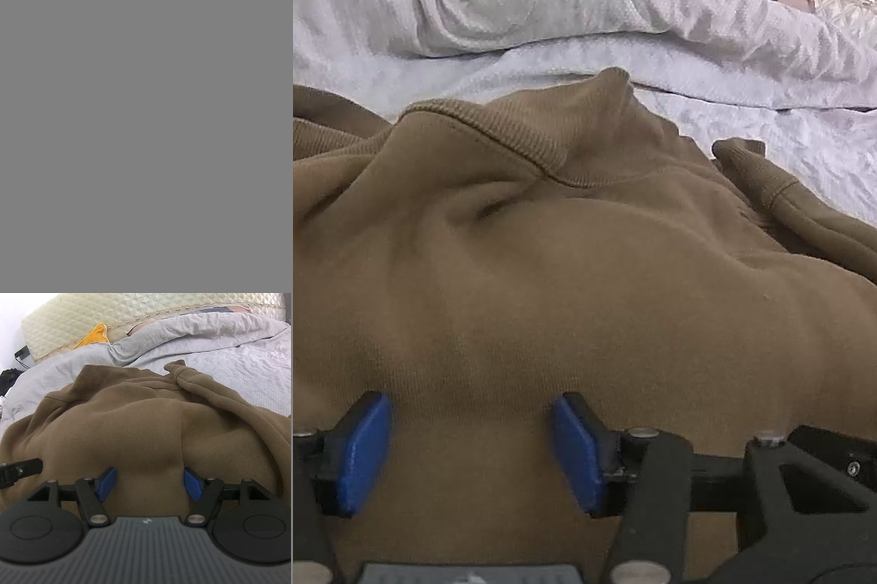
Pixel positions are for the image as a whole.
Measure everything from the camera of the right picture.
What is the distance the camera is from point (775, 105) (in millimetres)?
757

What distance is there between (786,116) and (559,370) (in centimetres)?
69.7

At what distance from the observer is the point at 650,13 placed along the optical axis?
622 millimetres

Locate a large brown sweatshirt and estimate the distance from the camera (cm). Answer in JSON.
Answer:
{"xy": [443, 266], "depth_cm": 19.6}

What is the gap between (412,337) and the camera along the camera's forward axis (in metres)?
0.173

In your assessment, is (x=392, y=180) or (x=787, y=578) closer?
(x=787, y=578)

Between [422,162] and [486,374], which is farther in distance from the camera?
[422,162]

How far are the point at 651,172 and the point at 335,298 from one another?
0.561 feet

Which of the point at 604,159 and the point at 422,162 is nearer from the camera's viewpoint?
the point at 422,162

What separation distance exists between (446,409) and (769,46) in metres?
0.729

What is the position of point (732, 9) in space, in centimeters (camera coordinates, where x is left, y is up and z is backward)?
(-20.5, 35.8, -66.8)

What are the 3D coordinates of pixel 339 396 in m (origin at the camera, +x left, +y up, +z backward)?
(0.072, -0.032, -0.158)

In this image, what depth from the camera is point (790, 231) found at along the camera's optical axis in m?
0.374

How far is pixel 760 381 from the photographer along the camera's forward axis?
19.5cm

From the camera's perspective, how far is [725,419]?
7.18 inches

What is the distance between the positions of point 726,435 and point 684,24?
60.1cm

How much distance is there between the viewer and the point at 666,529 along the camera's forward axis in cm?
7.6

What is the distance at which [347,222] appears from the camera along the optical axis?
20.1 centimetres
